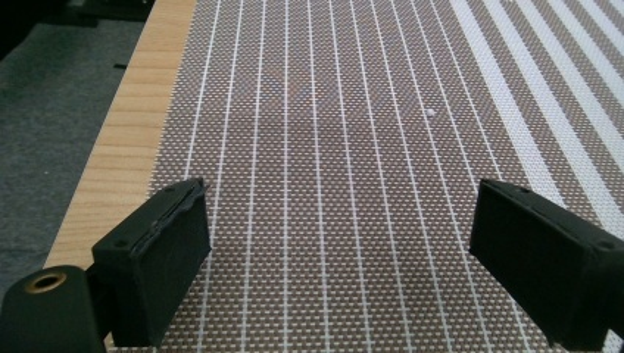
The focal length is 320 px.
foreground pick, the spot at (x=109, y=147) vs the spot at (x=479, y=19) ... the spot at (x=109, y=147)
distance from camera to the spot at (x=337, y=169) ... 5.1 in
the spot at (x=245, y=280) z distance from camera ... 4.1 in
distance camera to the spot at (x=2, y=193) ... 29.7 in
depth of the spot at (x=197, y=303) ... 4.0 in
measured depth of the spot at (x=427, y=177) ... 5.1 in
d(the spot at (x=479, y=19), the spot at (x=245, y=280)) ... 7.7 in
